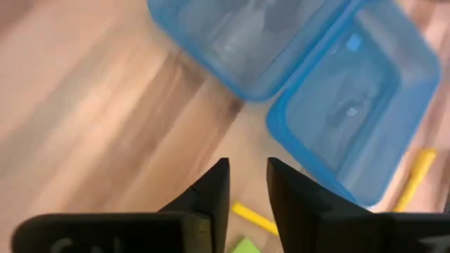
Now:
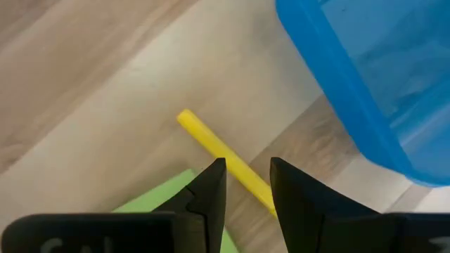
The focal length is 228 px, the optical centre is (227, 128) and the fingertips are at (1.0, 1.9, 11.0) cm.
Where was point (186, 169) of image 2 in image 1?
[244, 237]
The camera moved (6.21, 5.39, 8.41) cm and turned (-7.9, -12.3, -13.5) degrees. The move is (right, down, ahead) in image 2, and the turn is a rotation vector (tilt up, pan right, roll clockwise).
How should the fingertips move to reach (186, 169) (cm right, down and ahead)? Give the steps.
In image 1: (244, 237)
Lens distortion: small
Corrected for the turn = (244, 237) rotated by (7.9, 12.3, 13.5) degrees = (270, 210)
Parallax in x = 270 - 186 = 84 px
Pixels from centre = 270 - 227 = 43 px
Depth = (focal length × move right - pixels from centre × move ahead) / parallax = (228 × 6.21 - 43 × 8.41) / 84 = (1415.88 - 361.63) / 84 = 1054.25 / 84 = 12.6 cm
Right of the camera = (x - centre x) × depth / focal length = (186 - 227) × 12.6 / 228 = -2.3 cm
Down from the camera = (y - centre y) × depth / focal length = (169 - 128) × 12.6 / 228 = 2.3 cm
From the fingertips = (right, down, depth) - fingertips = (-2.3, 2.3, 12.6) - (1.0, 1.9, 11.0) = (-3.3, 0.4, 1.6) cm
Would closing now pinch that exact spot? maybe
